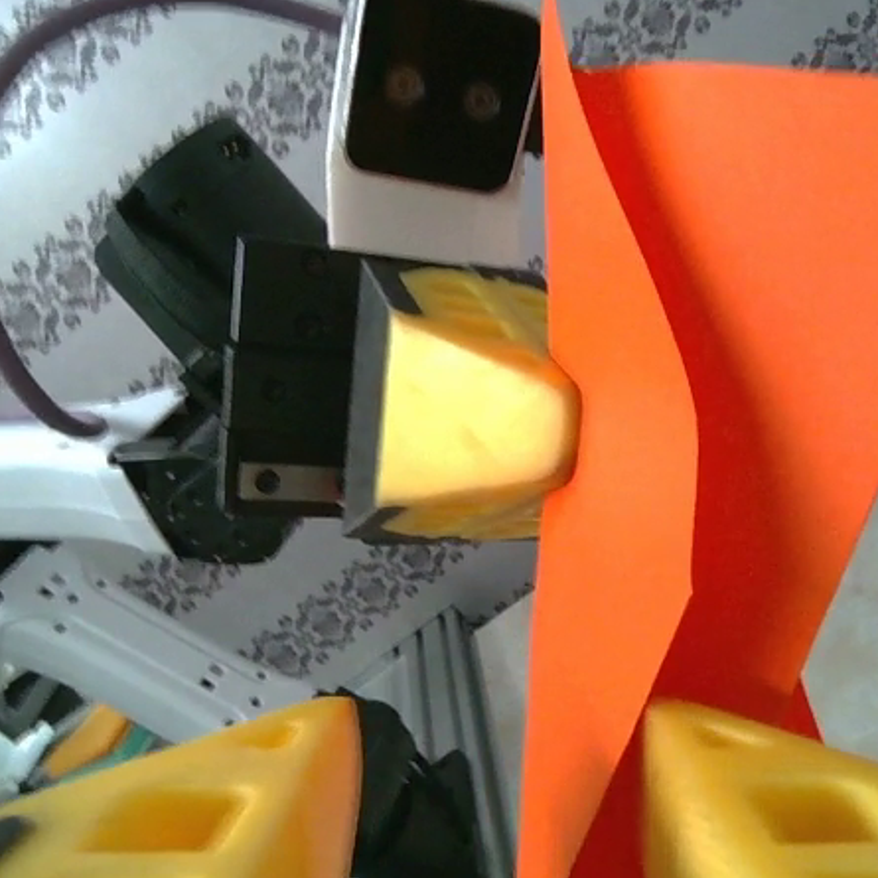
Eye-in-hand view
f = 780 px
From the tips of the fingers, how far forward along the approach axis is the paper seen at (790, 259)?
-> 0.015 m.
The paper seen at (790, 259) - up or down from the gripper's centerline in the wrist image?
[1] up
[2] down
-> [1]
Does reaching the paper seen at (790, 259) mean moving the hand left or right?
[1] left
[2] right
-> [2]
